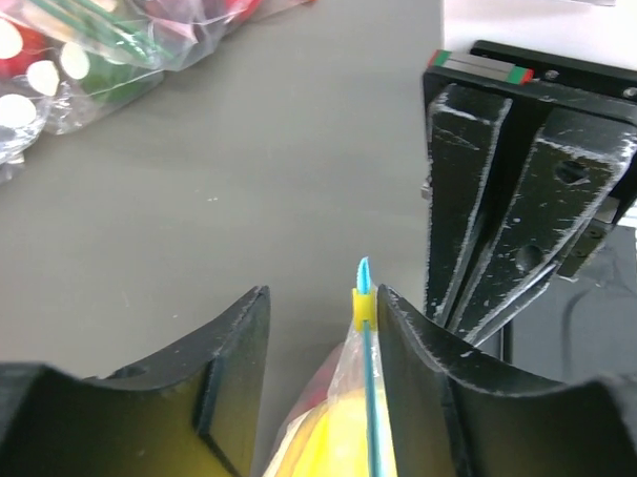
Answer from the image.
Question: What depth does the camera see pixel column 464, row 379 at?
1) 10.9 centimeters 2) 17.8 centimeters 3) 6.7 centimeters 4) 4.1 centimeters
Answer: 3

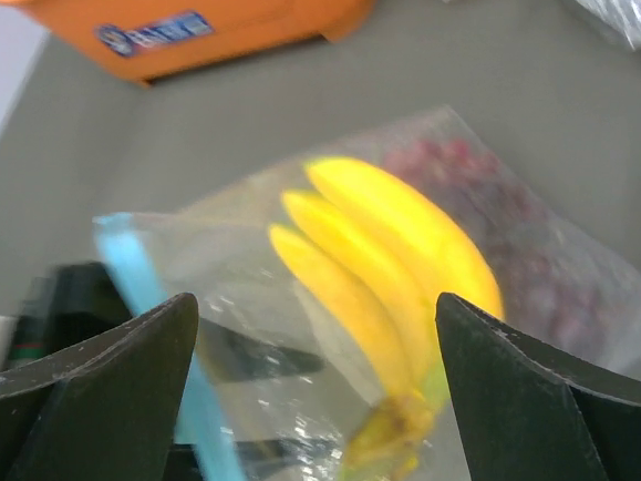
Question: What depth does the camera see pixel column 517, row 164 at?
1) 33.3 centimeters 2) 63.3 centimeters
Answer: 1

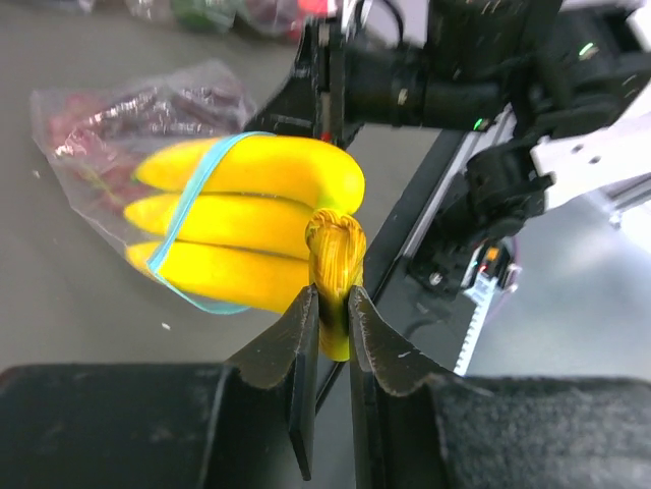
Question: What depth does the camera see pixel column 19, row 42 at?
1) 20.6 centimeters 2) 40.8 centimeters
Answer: 2

